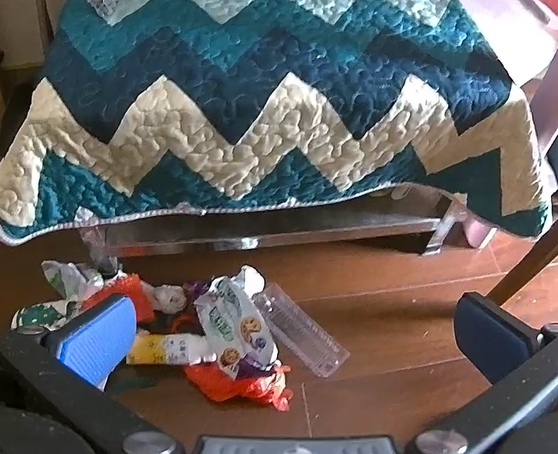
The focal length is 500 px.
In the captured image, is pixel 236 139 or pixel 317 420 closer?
pixel 236 139

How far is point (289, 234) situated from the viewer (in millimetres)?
767

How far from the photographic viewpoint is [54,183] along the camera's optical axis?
1.857 feet

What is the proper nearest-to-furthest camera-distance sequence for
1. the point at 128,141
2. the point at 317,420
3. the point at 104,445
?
the point at 104,445, the point at 128,141, the point at 317,420

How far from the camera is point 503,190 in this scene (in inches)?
26.53

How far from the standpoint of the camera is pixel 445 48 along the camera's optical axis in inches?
24.08

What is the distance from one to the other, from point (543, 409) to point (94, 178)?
0.587m

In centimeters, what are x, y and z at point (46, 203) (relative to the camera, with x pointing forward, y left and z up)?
(58.0, 29.2, 2.5)

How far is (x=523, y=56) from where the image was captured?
0.787m

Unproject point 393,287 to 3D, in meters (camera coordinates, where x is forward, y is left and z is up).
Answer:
(0.835, -0.194, -0.105)

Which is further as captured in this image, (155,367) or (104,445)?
(155,367)

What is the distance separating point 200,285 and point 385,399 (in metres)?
0.339

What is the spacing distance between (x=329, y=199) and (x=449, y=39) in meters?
0.278

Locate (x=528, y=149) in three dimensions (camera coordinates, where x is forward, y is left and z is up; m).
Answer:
(0.615, -0.339, 0.100)

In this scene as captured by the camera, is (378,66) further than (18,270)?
No

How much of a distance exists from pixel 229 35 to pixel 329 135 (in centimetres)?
18.0

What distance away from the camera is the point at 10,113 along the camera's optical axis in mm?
976

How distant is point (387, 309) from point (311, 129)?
382 millimetres

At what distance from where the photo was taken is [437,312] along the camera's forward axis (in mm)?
811

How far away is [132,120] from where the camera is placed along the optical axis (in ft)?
1.682

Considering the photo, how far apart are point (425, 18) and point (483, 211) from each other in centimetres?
30.2

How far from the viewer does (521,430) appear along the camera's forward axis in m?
0.063

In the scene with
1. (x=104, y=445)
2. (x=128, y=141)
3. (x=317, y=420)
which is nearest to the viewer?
(x=104, y=445)
